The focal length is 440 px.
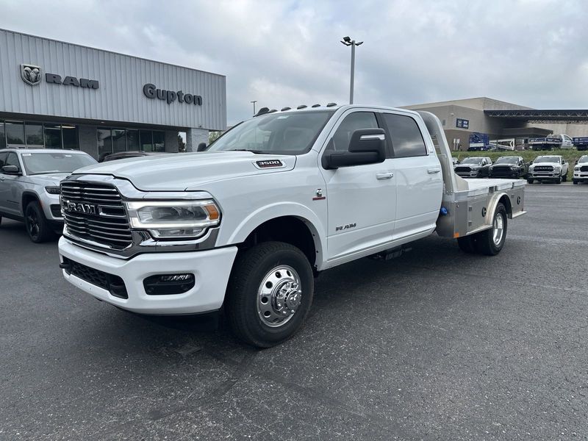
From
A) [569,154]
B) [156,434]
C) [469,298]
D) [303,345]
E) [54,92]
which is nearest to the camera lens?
[156,434]

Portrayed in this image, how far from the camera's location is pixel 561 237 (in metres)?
8.10

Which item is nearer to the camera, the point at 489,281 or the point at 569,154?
the point at 489,281

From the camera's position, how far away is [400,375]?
10.0ft

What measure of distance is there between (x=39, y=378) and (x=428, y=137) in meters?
4.70

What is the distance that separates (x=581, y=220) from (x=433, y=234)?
4.69 meters

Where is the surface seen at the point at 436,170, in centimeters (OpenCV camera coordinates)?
(172, -61, 527)

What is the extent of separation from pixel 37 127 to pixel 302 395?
22553 millimetres

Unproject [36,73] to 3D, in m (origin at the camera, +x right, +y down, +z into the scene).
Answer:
(-10.96, -6.27, 18.58)

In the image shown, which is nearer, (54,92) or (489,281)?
(489,281)

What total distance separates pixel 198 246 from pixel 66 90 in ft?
66.2

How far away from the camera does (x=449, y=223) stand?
5.50 meters

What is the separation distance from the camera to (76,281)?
349 cm

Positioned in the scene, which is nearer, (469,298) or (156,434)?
(156,434)

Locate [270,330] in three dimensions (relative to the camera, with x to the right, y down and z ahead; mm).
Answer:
(-186, 854, 3395)

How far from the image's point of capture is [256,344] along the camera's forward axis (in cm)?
337

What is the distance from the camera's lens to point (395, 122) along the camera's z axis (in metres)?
4.98

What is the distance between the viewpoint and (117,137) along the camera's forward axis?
24062 millimetres

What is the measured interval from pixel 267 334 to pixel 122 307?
42.4 inches

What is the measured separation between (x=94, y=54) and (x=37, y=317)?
1941 centimetres

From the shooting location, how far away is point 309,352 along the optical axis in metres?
3.44

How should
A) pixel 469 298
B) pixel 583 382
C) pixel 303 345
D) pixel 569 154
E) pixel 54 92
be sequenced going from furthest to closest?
1. pixel 569 154
2. pixel 54 92
3. pixel 469 298
4. pixel 303 345
5. pixel 583 382

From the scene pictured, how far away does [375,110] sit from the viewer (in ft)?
15.5
